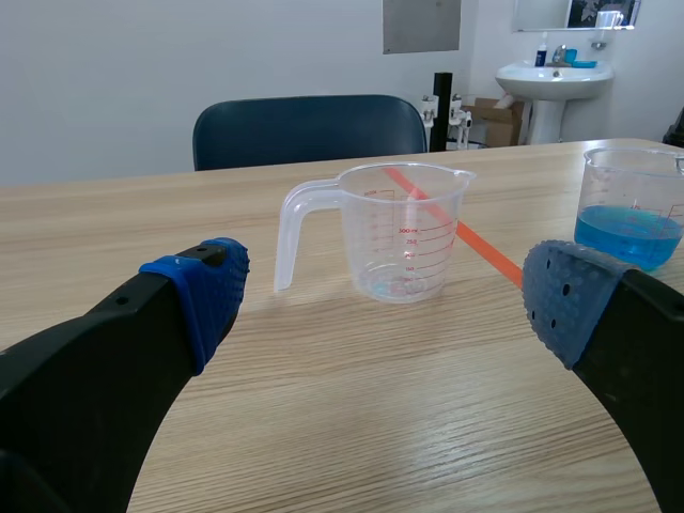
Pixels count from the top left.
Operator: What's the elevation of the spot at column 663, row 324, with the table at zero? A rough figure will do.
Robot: approximately 133 millimetres
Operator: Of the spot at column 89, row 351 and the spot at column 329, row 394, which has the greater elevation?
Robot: the spot at column 89, row 351
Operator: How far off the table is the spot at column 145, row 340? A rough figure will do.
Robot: approximately 127 millimetres
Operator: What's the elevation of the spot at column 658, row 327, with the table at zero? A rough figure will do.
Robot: approximately 132 millimetres
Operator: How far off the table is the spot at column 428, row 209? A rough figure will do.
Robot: approximately 82 millimetres
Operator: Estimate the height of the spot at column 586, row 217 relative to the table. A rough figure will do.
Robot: approximately 38 millimetres
